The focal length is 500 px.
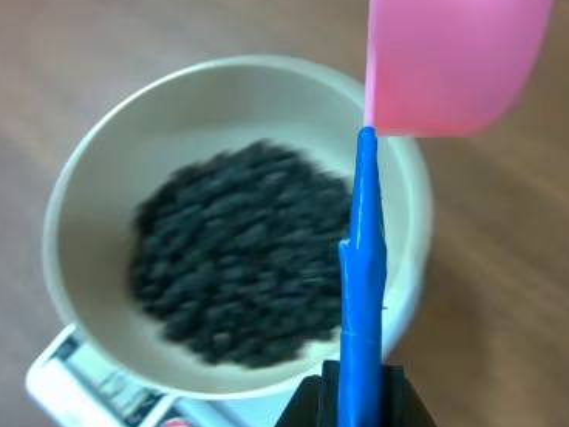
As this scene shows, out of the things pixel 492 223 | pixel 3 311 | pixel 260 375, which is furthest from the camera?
pixel 3 311

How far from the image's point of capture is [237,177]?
0.929ft

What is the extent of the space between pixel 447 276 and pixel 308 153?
117 mm

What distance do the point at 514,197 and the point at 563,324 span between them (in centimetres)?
8.9

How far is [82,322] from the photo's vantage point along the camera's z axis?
221mm

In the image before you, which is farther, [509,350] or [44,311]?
[44,311]

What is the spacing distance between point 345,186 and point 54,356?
7.51 inches

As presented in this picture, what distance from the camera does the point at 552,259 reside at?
0.302 meters

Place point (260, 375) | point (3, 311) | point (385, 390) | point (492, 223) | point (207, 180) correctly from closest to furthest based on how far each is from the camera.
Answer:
point (385, 390) < point (260, 375) < point (207, 180) < point (492, 223) < point (3, 311)

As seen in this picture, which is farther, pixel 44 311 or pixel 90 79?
pixel 90 79

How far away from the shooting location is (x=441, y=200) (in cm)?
33.0

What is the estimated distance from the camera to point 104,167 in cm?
26.6

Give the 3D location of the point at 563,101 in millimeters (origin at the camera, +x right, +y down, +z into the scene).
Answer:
(209, -84, 349)

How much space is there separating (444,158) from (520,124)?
0.065 metres

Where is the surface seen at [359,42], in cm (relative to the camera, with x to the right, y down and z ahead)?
(6.1, -13.6, 39.6)

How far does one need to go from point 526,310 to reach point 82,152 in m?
0.262

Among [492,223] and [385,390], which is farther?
[492,223]

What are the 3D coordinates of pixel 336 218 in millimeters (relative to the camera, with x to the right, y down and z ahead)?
(29, 3, 276)

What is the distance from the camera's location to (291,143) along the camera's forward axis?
11.86 inches

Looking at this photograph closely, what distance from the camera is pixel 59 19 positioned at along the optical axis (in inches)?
17.47

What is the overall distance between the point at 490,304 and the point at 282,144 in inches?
6.35

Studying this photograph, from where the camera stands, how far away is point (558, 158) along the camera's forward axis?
0.330 metres

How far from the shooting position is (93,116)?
0.396m
